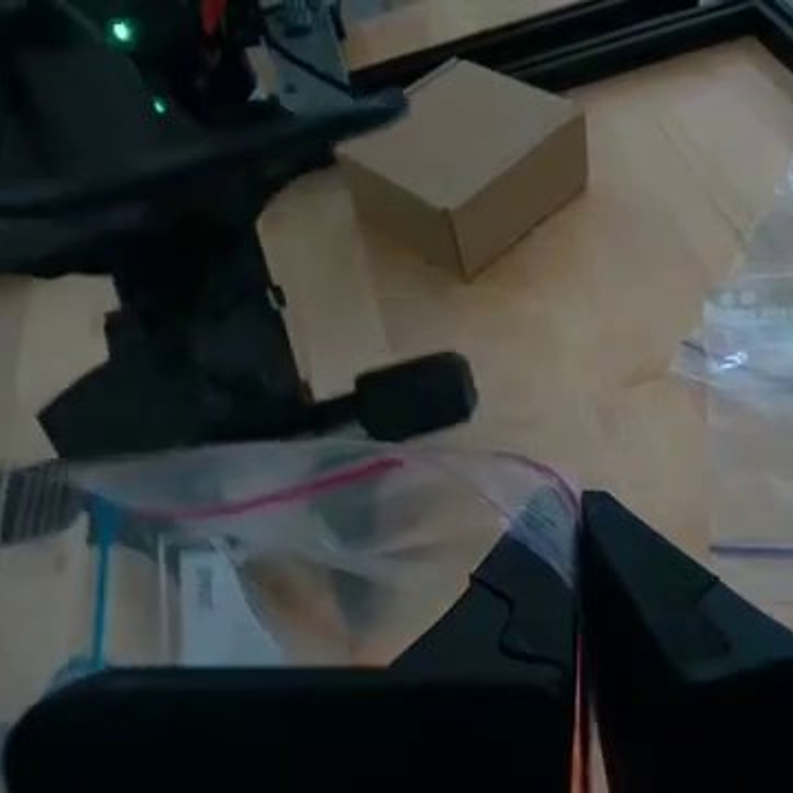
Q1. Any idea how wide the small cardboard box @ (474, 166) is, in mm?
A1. ~120 mm

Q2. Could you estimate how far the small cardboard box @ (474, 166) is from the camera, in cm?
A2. ~37.9 cm

